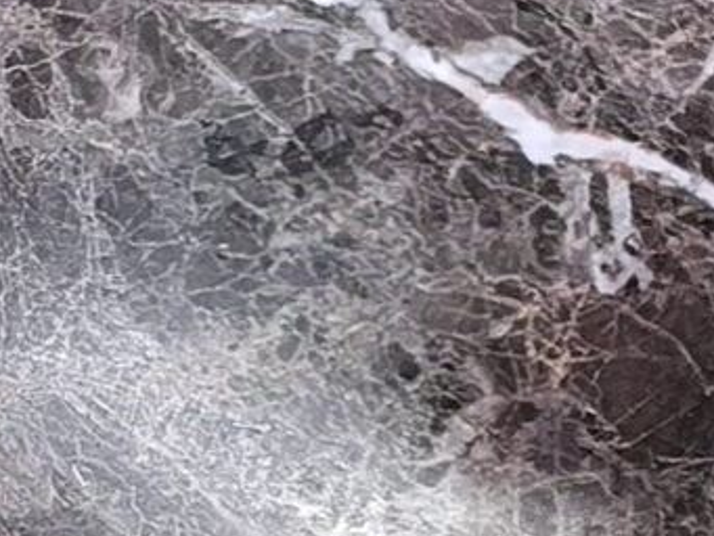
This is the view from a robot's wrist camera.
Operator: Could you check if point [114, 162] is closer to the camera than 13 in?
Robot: yes
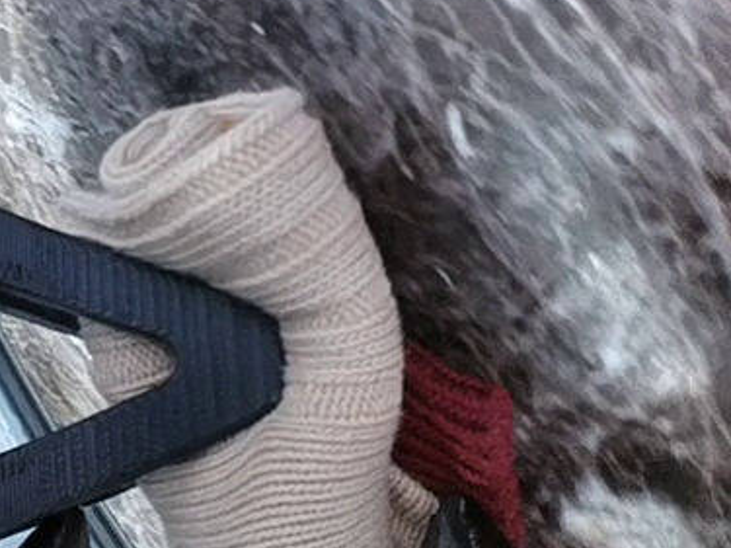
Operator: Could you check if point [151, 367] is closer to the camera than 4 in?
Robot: yes
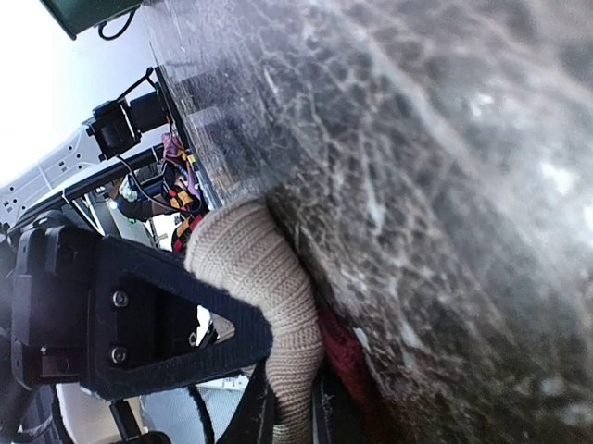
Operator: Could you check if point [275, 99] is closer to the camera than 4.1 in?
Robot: yes
